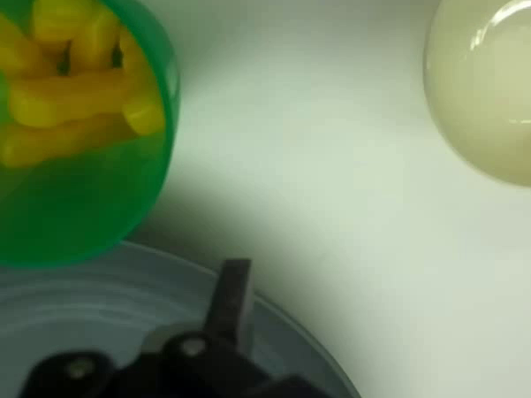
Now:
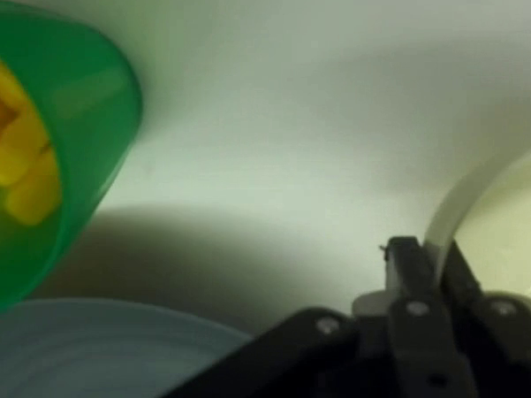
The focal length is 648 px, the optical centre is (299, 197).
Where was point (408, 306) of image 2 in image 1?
on the gripper
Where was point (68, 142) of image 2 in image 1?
moved
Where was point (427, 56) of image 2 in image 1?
out of view
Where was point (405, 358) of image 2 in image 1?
on the gripper
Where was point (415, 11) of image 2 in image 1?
out of view
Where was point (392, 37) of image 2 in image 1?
out of view
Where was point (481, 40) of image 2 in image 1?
out of view
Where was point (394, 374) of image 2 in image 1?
on the gripper
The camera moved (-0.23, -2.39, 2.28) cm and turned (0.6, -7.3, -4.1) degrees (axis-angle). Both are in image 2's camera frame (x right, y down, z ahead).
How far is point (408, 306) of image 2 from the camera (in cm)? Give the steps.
Match in image 1: it moves with the camera, so can't triangulate
Estimated depth ≈ 12.8 cm
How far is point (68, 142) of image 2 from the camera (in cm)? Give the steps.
Match in image 1: it moved, so can't triangulate
Estimated depth ≈ 13.7 cm
